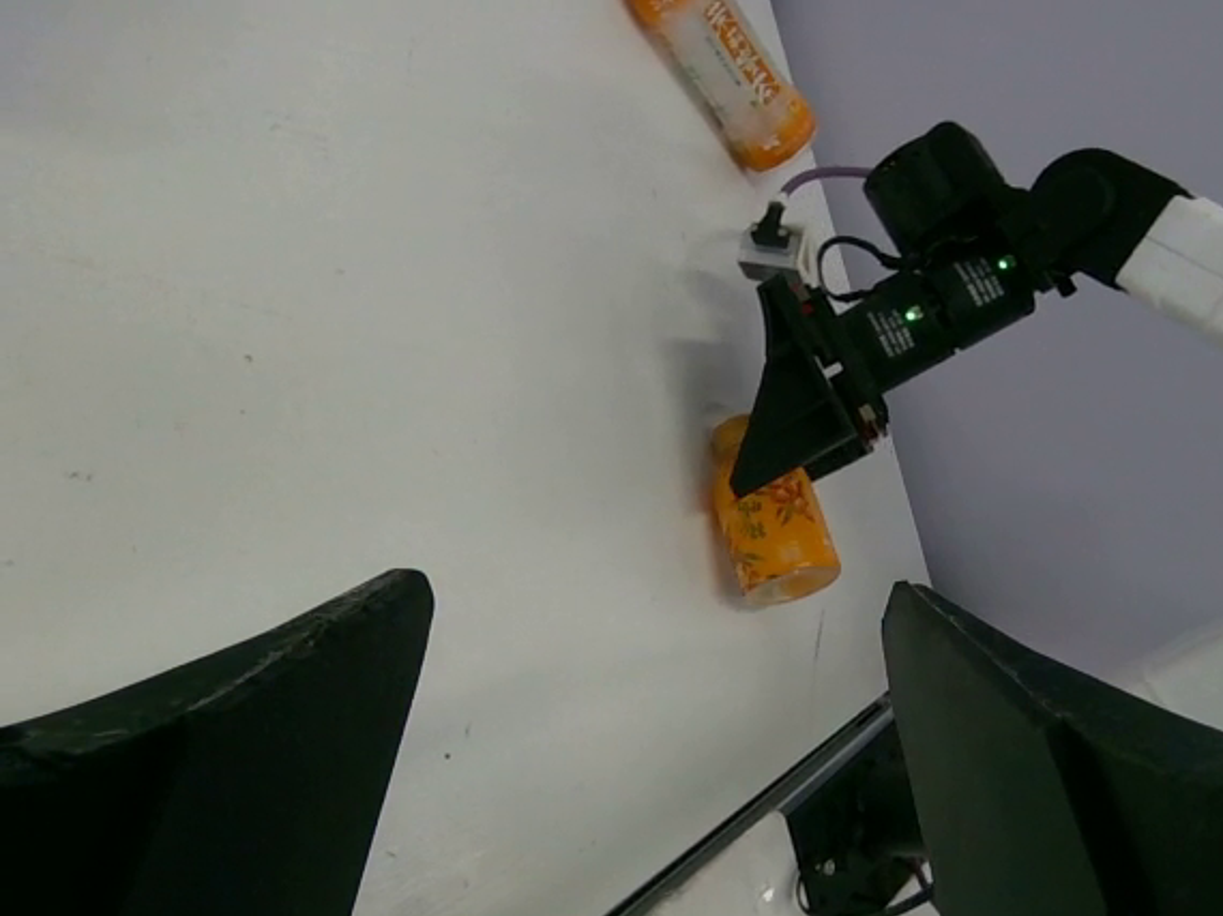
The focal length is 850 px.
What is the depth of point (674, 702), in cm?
48.0
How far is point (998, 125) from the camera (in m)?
0.76
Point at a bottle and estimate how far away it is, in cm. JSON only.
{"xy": [694, 16], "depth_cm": 59.7}
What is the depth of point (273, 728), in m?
0.10
